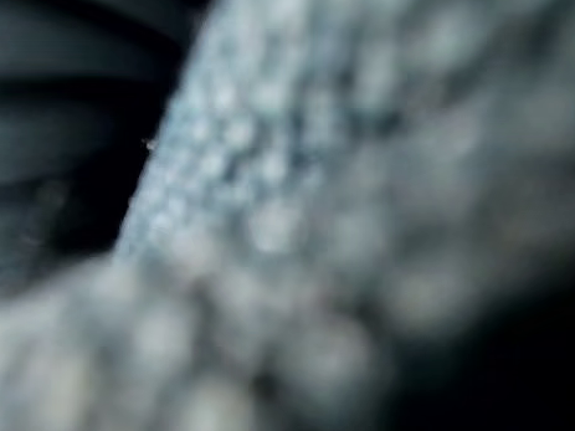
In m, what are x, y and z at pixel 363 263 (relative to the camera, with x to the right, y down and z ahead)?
(0.009, 0.006, 0.044)

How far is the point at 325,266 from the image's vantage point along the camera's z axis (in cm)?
4.5

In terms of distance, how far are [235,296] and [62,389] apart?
2.3 cm

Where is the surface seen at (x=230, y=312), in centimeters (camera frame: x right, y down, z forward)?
(-0.7, 1.2, 4.5)

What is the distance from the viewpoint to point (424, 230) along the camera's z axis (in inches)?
1.69

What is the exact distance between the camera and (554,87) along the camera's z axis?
0.045 metres

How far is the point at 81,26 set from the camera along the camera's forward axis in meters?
0.066

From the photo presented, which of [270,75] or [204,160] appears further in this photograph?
[270,75]

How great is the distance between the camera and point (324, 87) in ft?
0.170

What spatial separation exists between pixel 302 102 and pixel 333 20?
0.011 metres

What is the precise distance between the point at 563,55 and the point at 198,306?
0.160 feet

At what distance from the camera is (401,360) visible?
0.038 m

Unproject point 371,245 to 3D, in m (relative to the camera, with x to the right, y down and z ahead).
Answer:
(0.010, 0.004, 0.044)

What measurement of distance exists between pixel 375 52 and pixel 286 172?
0.018 metres

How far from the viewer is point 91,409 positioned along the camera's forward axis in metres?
0.038

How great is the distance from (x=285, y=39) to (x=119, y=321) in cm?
4.4

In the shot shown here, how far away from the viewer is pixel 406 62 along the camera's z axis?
4.9cm

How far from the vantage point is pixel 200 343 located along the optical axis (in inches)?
1.68

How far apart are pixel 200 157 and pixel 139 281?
0.025m
